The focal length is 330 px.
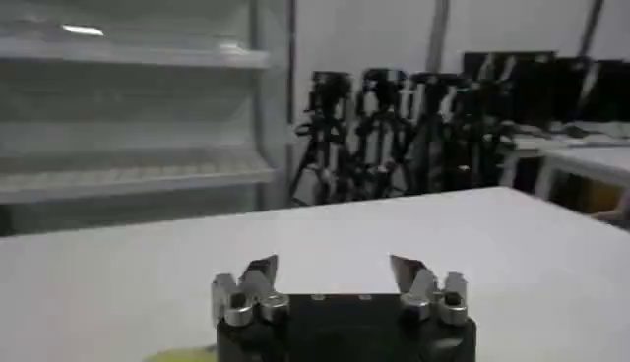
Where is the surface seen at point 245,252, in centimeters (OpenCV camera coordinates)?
(-10.5, 10.0, 48.6)

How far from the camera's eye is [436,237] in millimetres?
559

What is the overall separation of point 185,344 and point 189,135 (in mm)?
1123

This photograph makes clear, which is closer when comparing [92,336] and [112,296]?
[92,336]

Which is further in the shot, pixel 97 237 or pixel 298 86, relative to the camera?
pixel 298 86

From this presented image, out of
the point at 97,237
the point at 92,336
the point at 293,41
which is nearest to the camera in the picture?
the point at 92,336

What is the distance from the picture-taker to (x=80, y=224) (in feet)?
3.998

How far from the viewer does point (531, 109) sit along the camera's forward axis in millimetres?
1610

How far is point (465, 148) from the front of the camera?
156.2 centimetres

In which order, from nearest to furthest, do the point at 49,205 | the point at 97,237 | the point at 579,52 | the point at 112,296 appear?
the point at 112,296 → the point at 97,237 → the point at 49,205 → the point at 579,52

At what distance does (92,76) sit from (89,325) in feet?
3.625

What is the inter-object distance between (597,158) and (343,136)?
1035 mm

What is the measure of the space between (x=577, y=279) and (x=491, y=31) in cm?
194.6

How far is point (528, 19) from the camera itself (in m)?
2.009

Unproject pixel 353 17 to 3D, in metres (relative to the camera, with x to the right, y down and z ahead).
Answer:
(0.187, -0.829, 1.596)

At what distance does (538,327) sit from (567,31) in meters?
2.601

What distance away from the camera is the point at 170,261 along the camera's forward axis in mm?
455

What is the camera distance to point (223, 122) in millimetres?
1341

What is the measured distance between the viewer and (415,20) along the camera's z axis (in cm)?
173.1

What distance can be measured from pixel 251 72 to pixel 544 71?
1.323m

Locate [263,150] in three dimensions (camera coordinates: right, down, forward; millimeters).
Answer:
(-205, -137, 1271)

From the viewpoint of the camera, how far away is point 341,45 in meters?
1.619

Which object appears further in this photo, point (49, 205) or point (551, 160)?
point (551, 160)
